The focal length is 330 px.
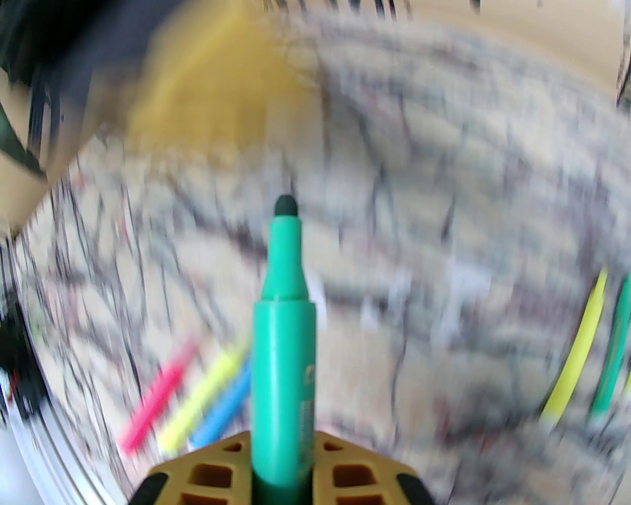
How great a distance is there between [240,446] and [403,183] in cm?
23.4

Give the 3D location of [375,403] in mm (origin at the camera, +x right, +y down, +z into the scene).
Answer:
(57, 93, 187)

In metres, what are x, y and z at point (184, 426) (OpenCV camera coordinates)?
(-0.071, 0.121, 0.205)

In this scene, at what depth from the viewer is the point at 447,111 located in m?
0.272

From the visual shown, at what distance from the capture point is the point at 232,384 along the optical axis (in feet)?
0.691

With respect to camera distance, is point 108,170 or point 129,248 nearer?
point 129,248

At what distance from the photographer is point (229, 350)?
0.771 ft

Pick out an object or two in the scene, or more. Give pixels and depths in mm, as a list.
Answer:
- green pen (283, 344): 66 mm

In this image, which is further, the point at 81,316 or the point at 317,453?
the point at 81,316

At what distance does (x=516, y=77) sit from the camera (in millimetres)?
267

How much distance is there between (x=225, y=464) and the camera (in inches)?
2.57

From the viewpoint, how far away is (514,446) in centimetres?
13.9

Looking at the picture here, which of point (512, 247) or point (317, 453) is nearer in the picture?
point (317, 453)

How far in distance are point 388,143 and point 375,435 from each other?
23.7 centimetres

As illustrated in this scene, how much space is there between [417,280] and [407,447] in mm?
113

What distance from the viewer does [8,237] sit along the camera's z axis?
0.483 meters

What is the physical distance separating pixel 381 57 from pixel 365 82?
64 mm

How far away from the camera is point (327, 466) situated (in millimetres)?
65
